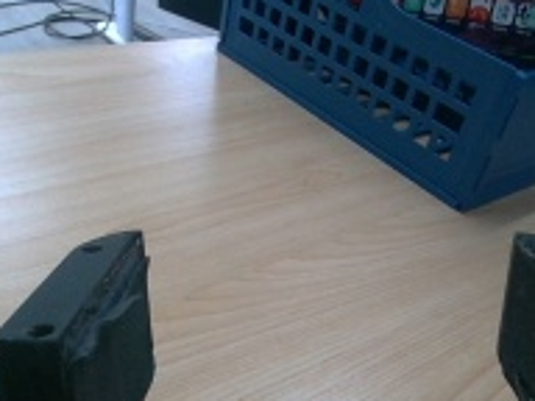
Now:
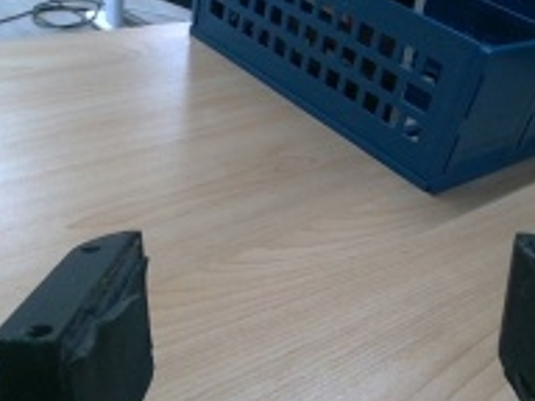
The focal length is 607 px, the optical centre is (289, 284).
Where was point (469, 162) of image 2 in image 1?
[492, 180]
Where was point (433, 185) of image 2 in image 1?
[462, 202]
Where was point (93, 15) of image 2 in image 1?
[104, 26]
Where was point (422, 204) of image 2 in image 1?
[448, 220]
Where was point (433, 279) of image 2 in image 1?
[460, 293]
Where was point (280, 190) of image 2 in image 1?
[309, 203]
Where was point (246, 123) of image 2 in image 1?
[274, 137]
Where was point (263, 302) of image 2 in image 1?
[298, 310]
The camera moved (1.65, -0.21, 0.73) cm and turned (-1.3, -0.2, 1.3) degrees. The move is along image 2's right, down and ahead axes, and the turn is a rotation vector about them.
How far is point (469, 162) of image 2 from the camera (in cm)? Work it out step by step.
Same point in image 1: (492, 180)
Lens distortion: small
Corrected for the turn = (492, 180) rotated by (1.3, 0.2, -1.3) degrees = (493, 161)
Shift in x = 493 − 469 = 24 px
Pixels from centre = 493 − 289 = 204 px
Depth = (focal length × move right − pixels from centre × move ahead) / shift = (607 × 1.65 − 204 × 0.73) / 24 = (1001.55 − 148.92) / 24 = 852.63 / 24 = 35.5 cm
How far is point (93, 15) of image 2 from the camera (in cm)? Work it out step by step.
Same point in image 1: (104, 26)
Lens distortion: small
Corrected for the turn = (104, 26) rotated by (1.3, 0.2, -1.3) degrees = (98, 14)
Shift in x = 98 − 93 = 5 px, too small to triangulate
Depth by eye ≈ 204.8 cm
